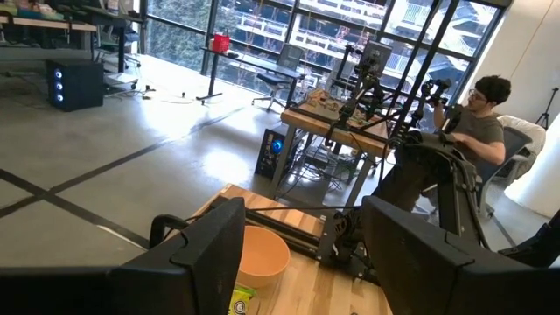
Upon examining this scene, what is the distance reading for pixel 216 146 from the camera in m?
3.073

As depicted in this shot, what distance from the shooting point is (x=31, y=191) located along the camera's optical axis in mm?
1807

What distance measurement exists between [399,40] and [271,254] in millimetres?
3996

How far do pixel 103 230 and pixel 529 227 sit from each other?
4.327m

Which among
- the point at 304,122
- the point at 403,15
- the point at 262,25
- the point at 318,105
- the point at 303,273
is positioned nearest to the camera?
the point at 303,273

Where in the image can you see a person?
(481,115)

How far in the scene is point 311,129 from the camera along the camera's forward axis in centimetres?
189.7

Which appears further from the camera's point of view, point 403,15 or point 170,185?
point 403,15

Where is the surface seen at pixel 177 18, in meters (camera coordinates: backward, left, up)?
(-4.468, 1.661, 2.247)

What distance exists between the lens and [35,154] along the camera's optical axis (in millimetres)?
2142

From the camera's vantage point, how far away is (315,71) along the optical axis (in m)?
4.184

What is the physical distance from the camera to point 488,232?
297.8 cm

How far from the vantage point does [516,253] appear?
58.9 cm

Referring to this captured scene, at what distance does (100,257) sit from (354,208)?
1.481m

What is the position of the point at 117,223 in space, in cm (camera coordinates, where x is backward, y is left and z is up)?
(-175.7, 102.5, -39.5)

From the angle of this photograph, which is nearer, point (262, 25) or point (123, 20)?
point (123, 20)

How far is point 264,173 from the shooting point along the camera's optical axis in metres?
2.752

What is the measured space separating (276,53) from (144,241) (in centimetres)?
339.7
